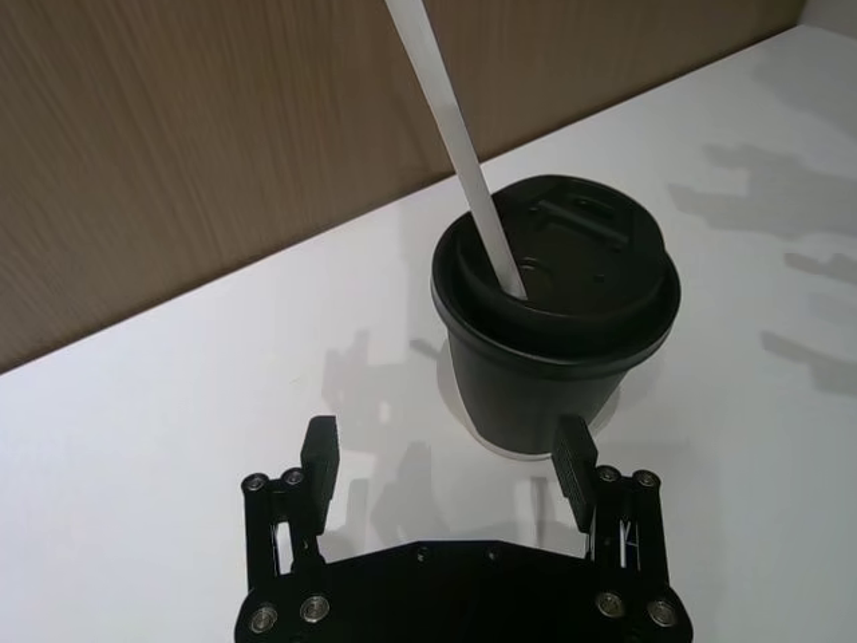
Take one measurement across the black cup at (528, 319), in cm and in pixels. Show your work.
Physical size ≈ 8.3 cm
Edge pixels: (452, 352), (670, 259)
Size in pixels = √((670 − 452)² + (352 − 259)²) = 237 px
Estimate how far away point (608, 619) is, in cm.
10.6
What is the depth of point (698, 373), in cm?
28.4
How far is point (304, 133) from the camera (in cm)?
30.6
